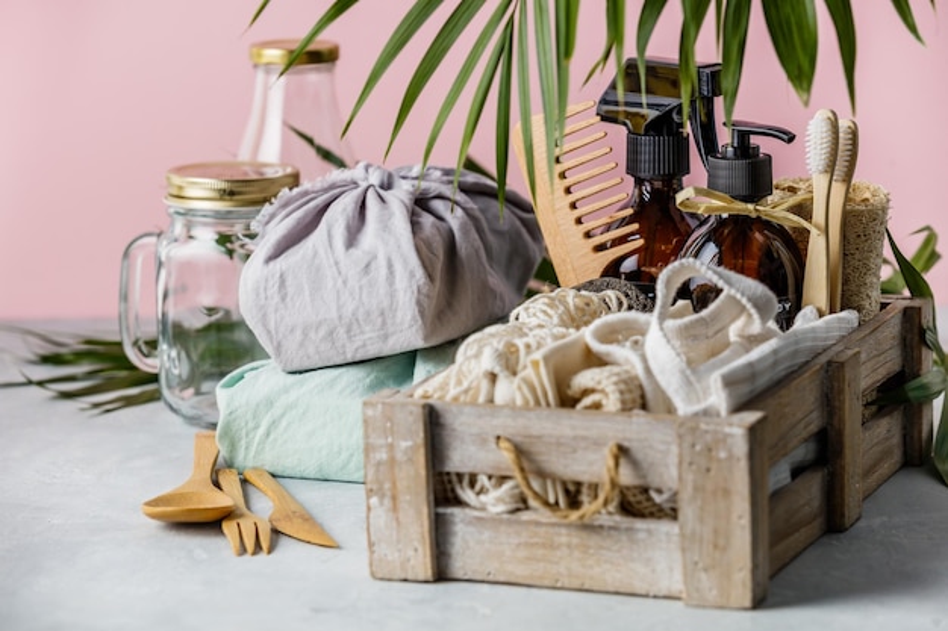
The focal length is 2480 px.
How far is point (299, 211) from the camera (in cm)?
132.4
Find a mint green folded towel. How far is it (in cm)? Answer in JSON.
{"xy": [311, 412], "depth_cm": 132.2}
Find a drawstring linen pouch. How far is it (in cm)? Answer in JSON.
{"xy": [385, 264], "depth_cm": 129.7}
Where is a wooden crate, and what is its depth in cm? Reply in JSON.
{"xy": [654, 457], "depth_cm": 112.6}
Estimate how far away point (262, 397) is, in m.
1.33
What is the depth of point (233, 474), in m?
1.33
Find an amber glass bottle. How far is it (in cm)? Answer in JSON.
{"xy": [744, 230], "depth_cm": 125.7}
